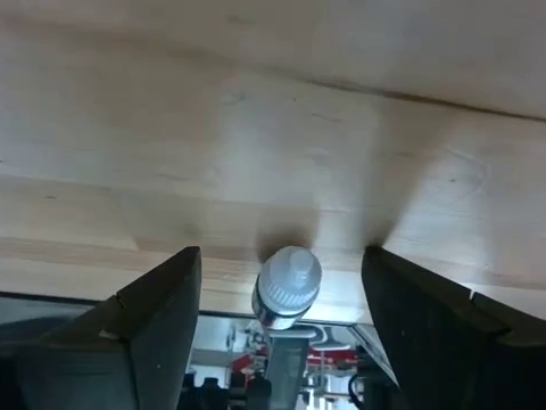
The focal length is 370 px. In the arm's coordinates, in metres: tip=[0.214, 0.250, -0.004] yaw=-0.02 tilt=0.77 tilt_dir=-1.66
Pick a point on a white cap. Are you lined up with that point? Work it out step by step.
White cap: at (288, 283)
Spot straight below the gripper: (291, 265)
Error right in the picture ≈ -0.001 m
Error up in the picture ≈ 0.008 m (measured parallel to the ground, though from here the point appears below the landing spot)
Picture right, in the arm's axes = (cos(yaw), sin(yaw)) = (cos(-0.02), sin(-0.02)) = (1.000, -0.020)
Picture up, in the arm's axes = (-sin(yaw), cos(yaw)) = (0.020, 1.000)
Move = error right × picture right + error up × picture up = -0.001 × (1.000, -0.020) + 0.008 × (0.020, 1.000) = (-0.001, 0.008) m
Target = tip + move = (0.214, 0.250) + (-0.001, 0.008) = (0.213, 0.258) m
Length of the move = √((-0.001)² + 0.008²) = 0.008 m
Lined up (within 0.02 m)? 0.008 < 0.02, so yes
